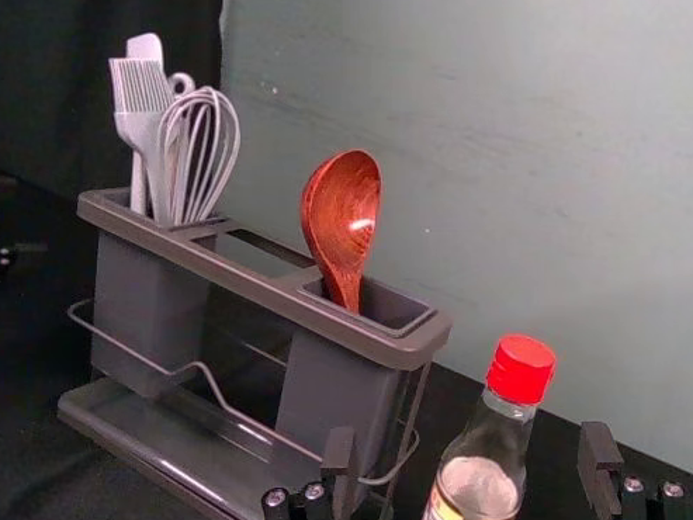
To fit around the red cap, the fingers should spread 2.8 centimetres.
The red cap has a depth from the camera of 25.9 centimetres.
